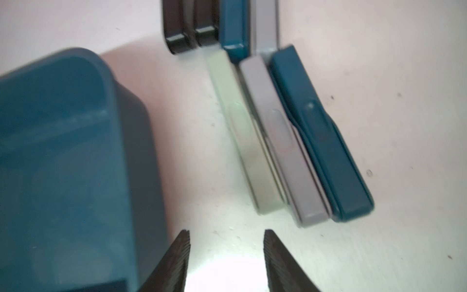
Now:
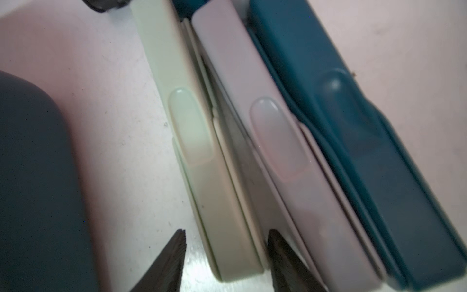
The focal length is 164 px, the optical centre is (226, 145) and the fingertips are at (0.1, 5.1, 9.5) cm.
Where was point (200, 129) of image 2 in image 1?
[246, 124]
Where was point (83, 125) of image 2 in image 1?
[157, 124]
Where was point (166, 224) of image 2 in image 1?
[210, 189]
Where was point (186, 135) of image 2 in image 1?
[238, 127]
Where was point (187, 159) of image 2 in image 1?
[239, 141]
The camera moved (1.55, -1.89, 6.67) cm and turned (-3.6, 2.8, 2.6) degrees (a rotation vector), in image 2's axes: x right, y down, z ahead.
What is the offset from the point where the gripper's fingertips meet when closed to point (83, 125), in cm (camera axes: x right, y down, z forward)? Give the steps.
In image 1: (157, 124)
Lens distortion: small
Without the rotation = (157, 124) rotated by (3.6, -2.8, -2.6) degrees = (145, 116)
Disparity in x = 145 - 83 = 62 px
Pixels from centre = 145 - 226 = -81 px
Depth = (focal length * move right - pixels from centre * move ahead) / disparity = (164 * 1.55 - (-81) * 6.67) / 62 = (254.2 - (-540.27)) / 62 = 794.47 / 62 = 12.8 cm
Right of the camera = (x - centre x) * depth / focal length = (83 - 226) * 12.8 / 164 = -11.2 cm
Down from the camera = (y - centre y) * depth / focal length = (125 - 145) * 12.8 / 164 = -1.6 cm
Offset = (right, down, depth) - fingertips = (-11.2, -1.6, 12.8) - (0.1, 5.1, 9.5) = (-11.3, -6.7, 3.3) cm
Between the fingers? no
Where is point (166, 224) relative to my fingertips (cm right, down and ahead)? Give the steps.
In image 1: (210, 189)
Lens distortion: small
Without the rotation = (210, 189) rotated by (3.6, -2.8, -2.6) degrees = (204, 179)
Disparity in y = 179 - 224 = -45 px
Pixels from centre = 179 - 145 = 34 px
Depth = (focal length * move down - pixels from centre * move ahead) / disparity = (164 * (-1.89) - 34 * 6.67) / (-45) = (-309.96 - 226.78) / (-45) = -536.74 / (-45) = 11.9 cm
Right of the camera ~ -4.4 cm
Down from the camera ~ 5.3 cm
Offset = (right, down, depth) - fingertips = (-4.4, 5.3, 11.9) - (0.1, 5.1, 9.5) = (-4.5, 0.2, 2.4) cm
Between the fingers? no
